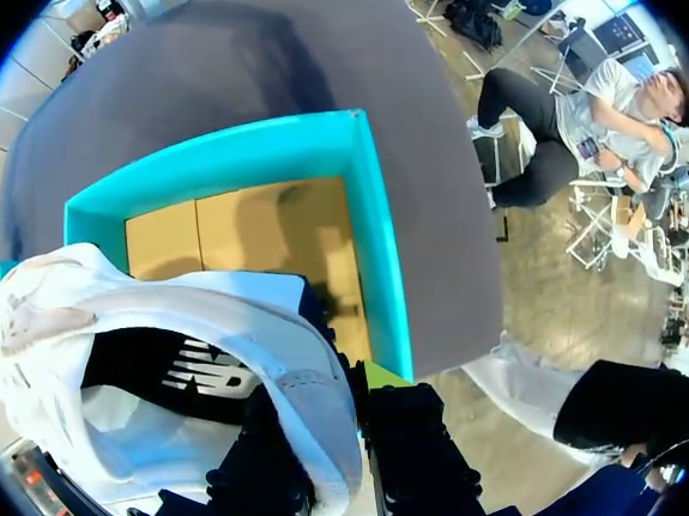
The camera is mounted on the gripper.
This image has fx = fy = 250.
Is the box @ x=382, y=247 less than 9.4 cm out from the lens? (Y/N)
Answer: N.
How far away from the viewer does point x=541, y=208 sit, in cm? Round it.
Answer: About 132 cm from the camera.
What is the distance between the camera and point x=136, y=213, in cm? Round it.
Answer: The camera is 28 cm from point x=136, y=213.
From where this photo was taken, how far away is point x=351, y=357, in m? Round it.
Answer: Somewhere near 0.33 m.
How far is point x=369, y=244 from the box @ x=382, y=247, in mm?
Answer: About 43 mm.
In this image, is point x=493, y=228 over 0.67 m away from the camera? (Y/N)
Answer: N.
